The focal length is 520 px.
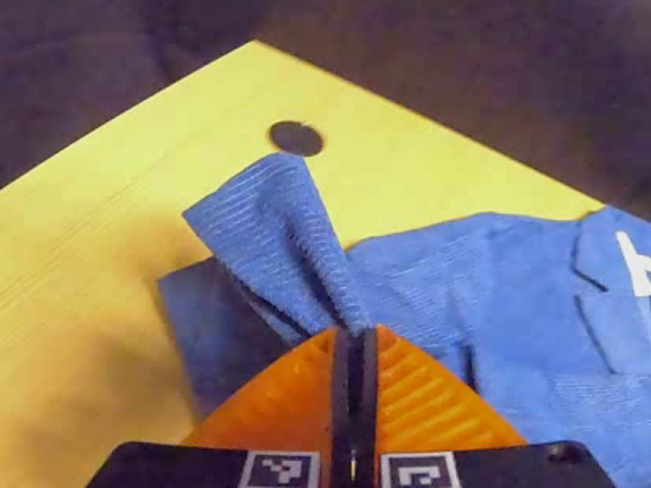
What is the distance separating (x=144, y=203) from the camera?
0.350 m

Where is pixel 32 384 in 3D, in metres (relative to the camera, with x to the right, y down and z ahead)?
(-0.176, 0.104, 0.262)

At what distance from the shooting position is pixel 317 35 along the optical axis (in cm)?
41.8

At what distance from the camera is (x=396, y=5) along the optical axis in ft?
1.189

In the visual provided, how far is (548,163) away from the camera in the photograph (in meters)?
0.432

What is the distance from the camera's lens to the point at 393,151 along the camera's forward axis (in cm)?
43.4

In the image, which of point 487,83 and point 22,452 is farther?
point 487,83

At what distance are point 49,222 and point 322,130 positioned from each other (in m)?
0.241

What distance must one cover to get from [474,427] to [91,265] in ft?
0.944

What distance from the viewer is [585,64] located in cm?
33.7

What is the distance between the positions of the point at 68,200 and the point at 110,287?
0.282 feet

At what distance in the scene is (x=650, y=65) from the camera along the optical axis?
313 mm

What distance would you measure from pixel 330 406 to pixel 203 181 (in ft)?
0.978

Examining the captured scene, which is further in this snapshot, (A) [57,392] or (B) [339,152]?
(B) [339,152]

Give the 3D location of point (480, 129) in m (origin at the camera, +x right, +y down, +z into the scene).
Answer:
(0.142, -0.116, 0.434)

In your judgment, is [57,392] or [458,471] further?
[57,392]

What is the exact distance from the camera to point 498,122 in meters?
0.419
